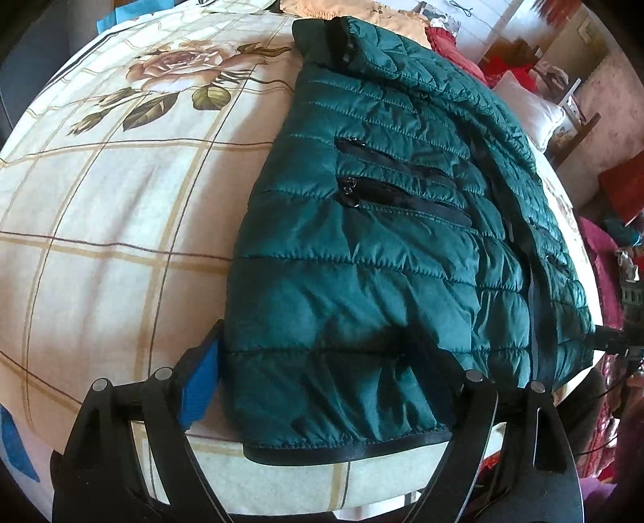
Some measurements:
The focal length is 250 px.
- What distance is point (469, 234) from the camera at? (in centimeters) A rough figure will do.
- 15 centimeters
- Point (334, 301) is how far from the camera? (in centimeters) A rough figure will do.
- 11 centimeters
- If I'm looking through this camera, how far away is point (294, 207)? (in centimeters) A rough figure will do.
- 13 centimeters
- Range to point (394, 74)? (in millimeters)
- 194 millimeters
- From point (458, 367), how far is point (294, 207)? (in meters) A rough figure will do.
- 0.11 meters
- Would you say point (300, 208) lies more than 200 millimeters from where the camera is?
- no
